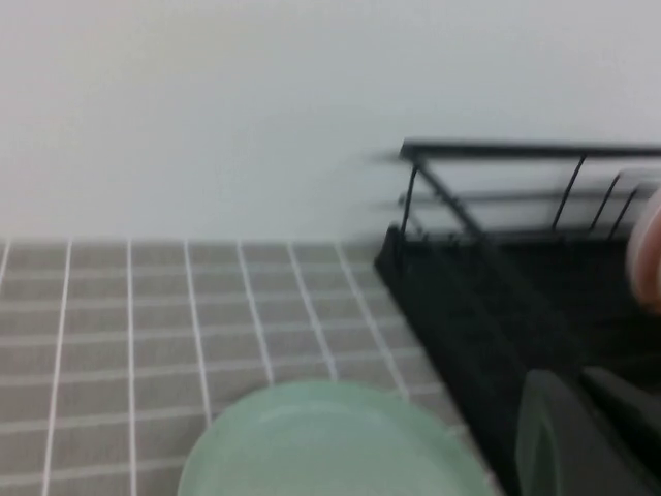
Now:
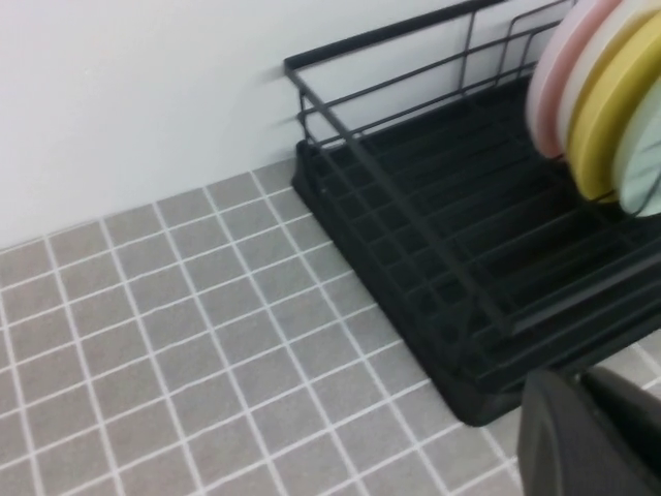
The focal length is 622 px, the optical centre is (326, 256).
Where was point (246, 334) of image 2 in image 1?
[300, 381]
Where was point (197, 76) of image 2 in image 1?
[325, 131]
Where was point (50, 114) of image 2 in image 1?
[187, 120]
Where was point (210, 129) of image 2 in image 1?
[316, 187]
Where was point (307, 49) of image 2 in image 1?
[428, 139]
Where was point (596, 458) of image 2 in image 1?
on the gripper
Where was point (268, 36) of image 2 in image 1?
[399, 115]
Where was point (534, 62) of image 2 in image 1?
[630, 223]
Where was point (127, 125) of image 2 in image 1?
[247, 156]
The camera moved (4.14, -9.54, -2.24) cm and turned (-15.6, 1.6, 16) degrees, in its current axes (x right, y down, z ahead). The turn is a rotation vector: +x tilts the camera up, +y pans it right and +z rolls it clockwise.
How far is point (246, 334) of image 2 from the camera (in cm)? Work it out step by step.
In image 1: (300, 381)
Lens distortion: small
Without the rotation = (300, 381) rotated by (15.6, -1.6, -16) degrees = (295, 217)
Shift in y = 217 − 334 = -117 px
Pixels from centre = 217 − 256 = -39 px
Depth = (focal length × move down − pixels from centre × move ahead) / shift = (622 × (-9.54) − (-39) × (-2.24)) / (-117) = (-5933.88 − 87.36) / (-117) = -6021.24 / (-117) = 51.5 cm
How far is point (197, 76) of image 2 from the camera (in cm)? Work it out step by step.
In image 1: (325, 131)
Lens distortion: small
Without the rotation = (325, 131) rotated by (15.6, -1.6, -16) degrees = (244, -50)
Shift in y = -50 − 76 = -126 px
Pixels from centre = -50 − 256 = -306 px
Depth = (focal length × move down − pixels from centre × move ahead) / shift = (622 × (-9.54) − (-306) × (-2.24)) / (-126) = (-5933.88 − 685.44) / (-126) = -6619.32 / (-126) = 52.5 cm
